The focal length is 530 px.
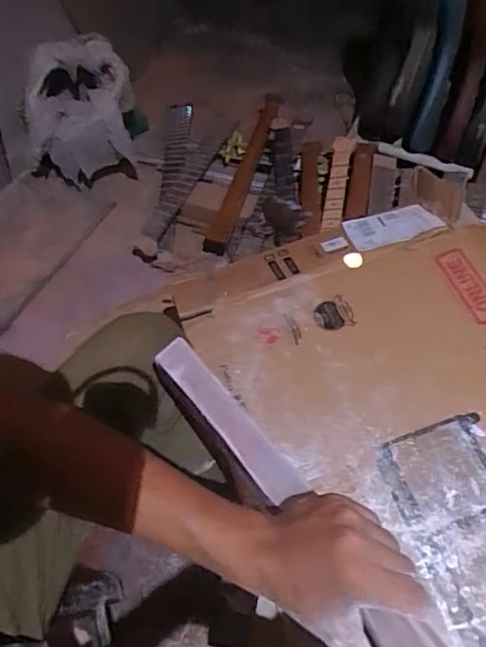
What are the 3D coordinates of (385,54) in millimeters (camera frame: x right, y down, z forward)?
(413, -780, 1510)

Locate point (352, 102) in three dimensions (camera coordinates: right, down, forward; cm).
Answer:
(35.1, -71.1, 168.0)

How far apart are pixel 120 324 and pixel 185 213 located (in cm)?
79.3

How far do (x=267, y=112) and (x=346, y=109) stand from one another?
1.343 feet

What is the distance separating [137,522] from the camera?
1.331ft

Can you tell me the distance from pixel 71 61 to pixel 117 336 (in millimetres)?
980

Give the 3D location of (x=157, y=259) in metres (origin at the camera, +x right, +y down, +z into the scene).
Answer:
(-0.221, -0.165, 1.353)

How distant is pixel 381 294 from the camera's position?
816 millimetres

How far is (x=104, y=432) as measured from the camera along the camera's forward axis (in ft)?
1.411

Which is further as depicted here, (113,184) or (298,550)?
(113,184)

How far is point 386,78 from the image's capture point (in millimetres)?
1558

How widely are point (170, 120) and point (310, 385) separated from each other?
113.3 centimetres

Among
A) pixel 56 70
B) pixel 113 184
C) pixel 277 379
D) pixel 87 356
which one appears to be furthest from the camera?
pixel 113 184

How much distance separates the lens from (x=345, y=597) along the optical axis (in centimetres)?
36.1

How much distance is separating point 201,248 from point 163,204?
0.155m

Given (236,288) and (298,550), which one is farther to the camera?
(236,288)

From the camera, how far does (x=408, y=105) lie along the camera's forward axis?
138.0 centimetres

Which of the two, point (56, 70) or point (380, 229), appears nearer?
point (380, 229)

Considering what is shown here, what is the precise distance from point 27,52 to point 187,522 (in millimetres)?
1293

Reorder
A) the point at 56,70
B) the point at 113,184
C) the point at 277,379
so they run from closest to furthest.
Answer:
the point at 277,379 → the point at 56,70 → the point at 113,184

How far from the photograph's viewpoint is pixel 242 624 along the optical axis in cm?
97.2

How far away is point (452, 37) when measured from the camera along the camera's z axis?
1.252m

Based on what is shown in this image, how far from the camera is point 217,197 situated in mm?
1396
